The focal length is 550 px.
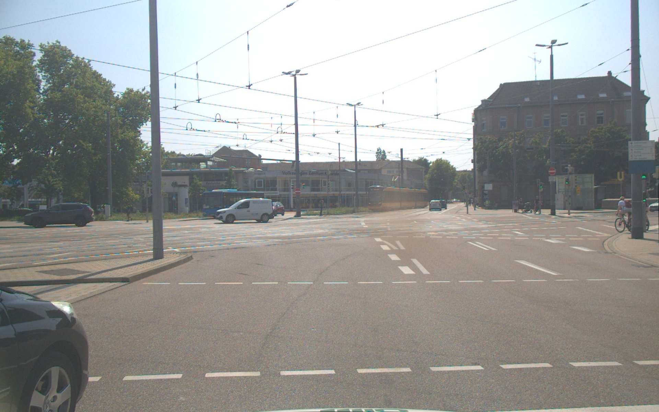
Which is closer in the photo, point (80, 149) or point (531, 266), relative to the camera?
point (531, 266)

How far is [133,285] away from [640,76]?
21162mm

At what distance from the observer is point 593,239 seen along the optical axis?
73.3 feet

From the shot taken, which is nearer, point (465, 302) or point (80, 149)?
point (465, 302)

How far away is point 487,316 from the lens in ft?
25.4

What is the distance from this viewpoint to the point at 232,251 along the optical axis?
17.2m

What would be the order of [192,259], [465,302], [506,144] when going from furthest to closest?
[506,144] > [192,259] > [465,302]

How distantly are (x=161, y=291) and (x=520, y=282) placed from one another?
6881 mm

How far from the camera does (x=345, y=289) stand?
10120 mm

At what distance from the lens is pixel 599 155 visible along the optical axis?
250 feet

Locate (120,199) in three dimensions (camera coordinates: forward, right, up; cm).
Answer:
(7830, -3021, 39)

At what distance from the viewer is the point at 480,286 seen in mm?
10652

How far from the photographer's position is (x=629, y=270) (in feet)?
43.3

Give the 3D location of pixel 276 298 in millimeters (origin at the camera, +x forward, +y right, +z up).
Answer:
(9005, -955, -1487)

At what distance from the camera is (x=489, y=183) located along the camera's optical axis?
246ft

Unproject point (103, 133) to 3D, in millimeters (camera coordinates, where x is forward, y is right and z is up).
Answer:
(66038, -27581, 7871)

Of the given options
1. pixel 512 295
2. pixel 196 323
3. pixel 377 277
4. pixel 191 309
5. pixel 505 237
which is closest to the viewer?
pixel 196 323

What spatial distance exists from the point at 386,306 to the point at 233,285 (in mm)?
3377

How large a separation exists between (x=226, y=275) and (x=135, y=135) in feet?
211

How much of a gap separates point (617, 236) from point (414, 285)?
16.7 m

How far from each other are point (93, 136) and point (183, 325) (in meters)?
64.5

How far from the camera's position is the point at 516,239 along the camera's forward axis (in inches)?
879

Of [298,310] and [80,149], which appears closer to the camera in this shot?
[298,310]
